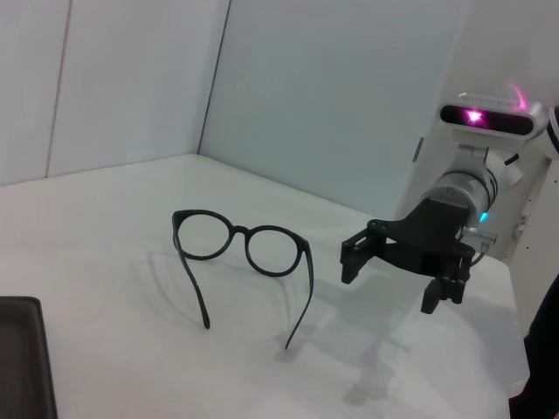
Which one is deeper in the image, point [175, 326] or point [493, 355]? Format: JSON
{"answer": "point [493, 355]"}
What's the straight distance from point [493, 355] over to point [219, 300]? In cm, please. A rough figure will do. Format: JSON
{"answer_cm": 28}
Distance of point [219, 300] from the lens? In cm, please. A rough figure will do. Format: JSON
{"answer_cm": 49}
